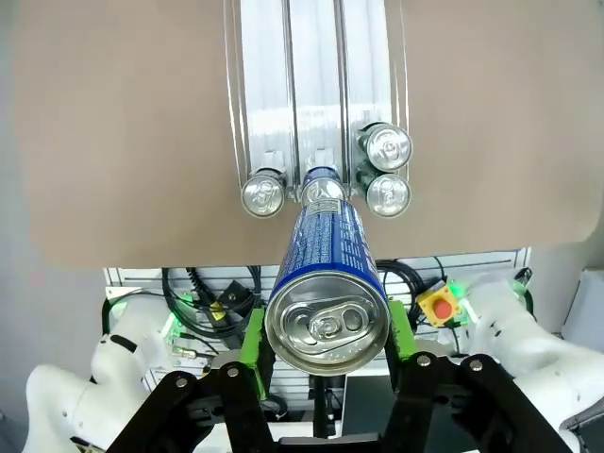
### Report the depth value at point (177, 139).
502 millimetres

### What depth does the camera see the can located at (327, 283) at?
137 millimetres

### Find the depth of point (558, 308).
1547 millimetres

